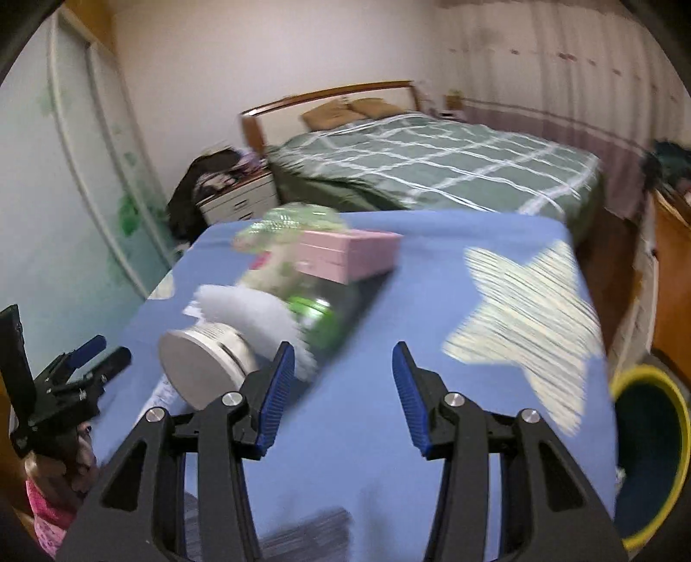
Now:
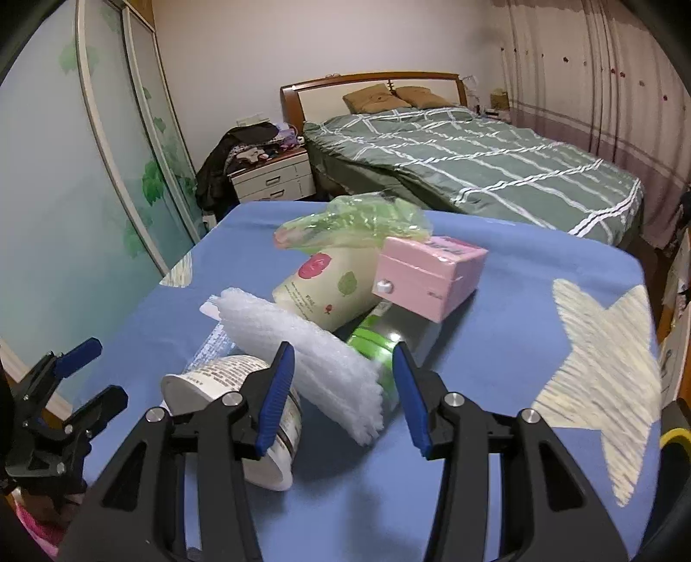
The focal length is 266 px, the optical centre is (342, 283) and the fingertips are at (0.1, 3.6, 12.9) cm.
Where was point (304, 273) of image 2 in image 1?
[254, 266]
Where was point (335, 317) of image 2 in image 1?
[279, 293]
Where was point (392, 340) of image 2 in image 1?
[319, 303]
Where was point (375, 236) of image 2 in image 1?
[297, 233]
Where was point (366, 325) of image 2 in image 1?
[296, 293]
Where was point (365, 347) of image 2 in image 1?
[298, 307]
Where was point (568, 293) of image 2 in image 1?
[481, 258]
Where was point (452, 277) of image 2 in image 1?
[347, 250]
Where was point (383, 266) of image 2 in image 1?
[302, 251]
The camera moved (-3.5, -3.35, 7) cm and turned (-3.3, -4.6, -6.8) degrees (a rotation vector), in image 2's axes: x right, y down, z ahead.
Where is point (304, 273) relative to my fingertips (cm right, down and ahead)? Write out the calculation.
Same point in image 1: (254, 266)
Lens distortion: small
With the camera's turn undone = (254, 266) rotated by (3.3, 4.6, 6.8) degrees = (280, 242)
Parallax in y = 242 - 273 = -31 px
Pixels from centre = 242 - 283 = -41 px
Depth = (focal length · move down - pixels from centre · move ahead) / parallax = (266 · (-3.35) - (-41) · 7) / (-31) = (-891.1 - (-287)) / (-31) = -604.1 / (-31) = 19.5 cm
Right of the camera = (x - centre x) · depth / focal length = (304 - 342) · 19.5 / 266 = -2.8 cm
Down from the camera = (y - centre y) · depth / focal length = (273 - 283) · 19.5 / 266 = -0.7 cm
From the fingertips = (right, down, depth) - fingertips = (-2.8, -0.7, 19.5) - (0.1, 3.6, 12.9) = (-2.9, -4.3, 6.6) cm
Would the fingertips close on that exact spot? no
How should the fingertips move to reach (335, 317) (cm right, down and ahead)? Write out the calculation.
Same point in image 1: (279, 293)
Lens distortion: small
With the camera's turn undone = (279, 293) rotated by (3.3, 4.6, 6.8) degrees = (301, 272)
Parallax in y = 272 - 317 = -45 px
Pixels from centre = 272 - 283 = -11 px
Depth = (focal length · move down - pixels from centre · move ahead) / parallax = (266 · (-3.35) - (-11) · 7) / (-45) = (-891.1 - (-77)) / (-45) = -814.1 / (-45) = 18.1 cm
Right of the camera = (x - centre x) · depth / focal length = (335 - 342) · 18.1 / 266 = -0.5 cm
Down from the camera = (y - centre y) · depth / focal length = (317 - 283) · 18.1 / 266 = 2.3 cm
From the fingertips = (right, down, depth) - fingertips = (-0.5, 2.3, 18.1) - (0.1, 3.6, 12.9) = (-0.6, -1.3, 5.2) cm
Would the fingertips close on that exact spot? no
